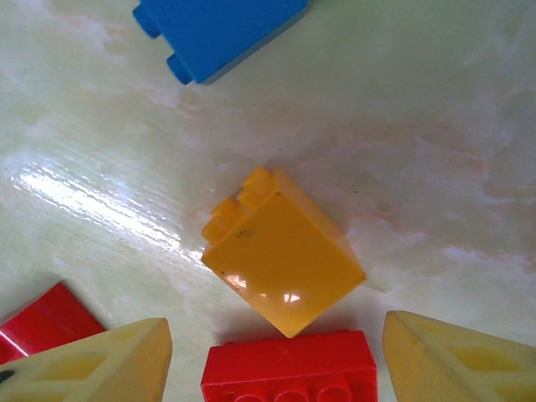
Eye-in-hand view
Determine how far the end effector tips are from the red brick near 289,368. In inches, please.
approx. 1.5 in
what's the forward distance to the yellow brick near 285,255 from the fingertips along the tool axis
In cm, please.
approx. 0.9 cm
